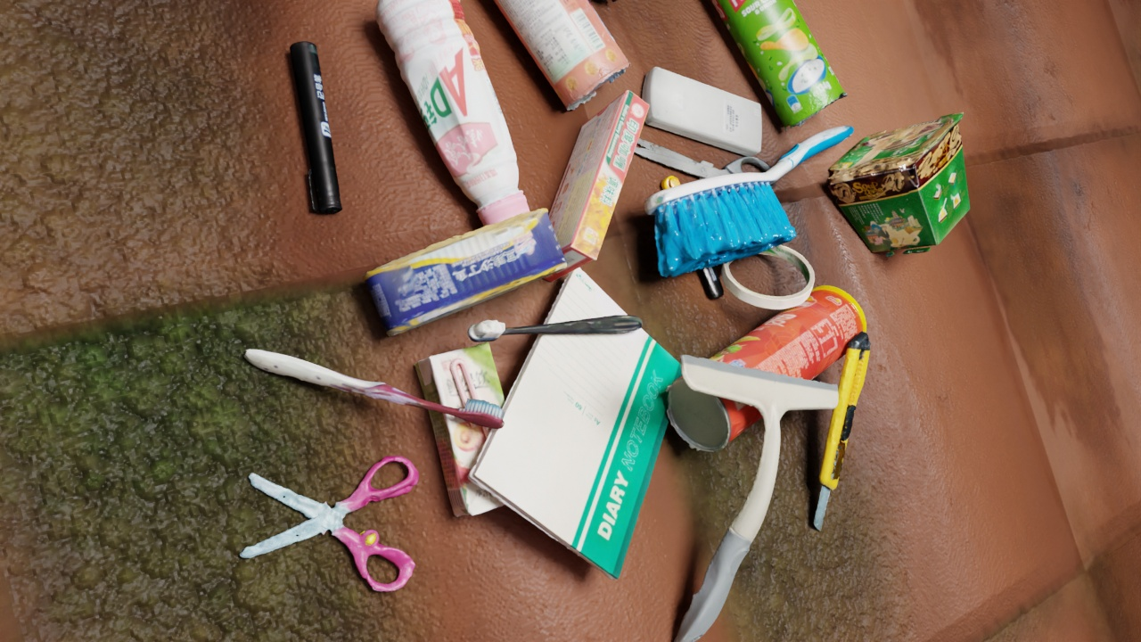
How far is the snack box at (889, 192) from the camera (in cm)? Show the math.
Opposite edges: (827, 183), (967, 184)
Actual span parallel to the image plane: about 14.9 cm
Apparent span = sqrt((967 - 827)^2 + (184 - 183)^2) = 140 px
Focal length: about 820 px
Distance = focal length * actual span / apparent span = 820 * 14.9 / 140 = 87.3 cm
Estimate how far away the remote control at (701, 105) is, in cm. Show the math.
Opposite edges: (641, 92), (761, 132)
Actual span parallel to the image plane: about 12.4 cm
Apparent span = sqrt((761 - 641)^2 + (132 - 92)^2) = 126 px
Distance = focal length * actual span / apparent span = 820 * 12.4 / 126 = 80.7 cm
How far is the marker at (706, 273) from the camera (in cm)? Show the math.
Opposite edges: (666, 176), (717, 299)
Actual span parallel to the image plane: about 12.5 cm
Apparent span = sqrt((717 - 666)^2 + (299 - 176)^2) = 133 px
Distance = focal length * actual span / apparent span = 820 * 12.5 / 133 = 77.1 cm
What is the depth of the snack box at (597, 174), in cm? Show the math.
Opposite edges: (626, 91), (559, 277)
Actual span parallel to the image plane: about 16.7 cm
Apparent span = sqrt((626 - 559)^2 + (277 - 91)^2) = 198 px
Distance = focal length * actual span / apparent span = 820 * 16.7 / 198 = 69.2 cm
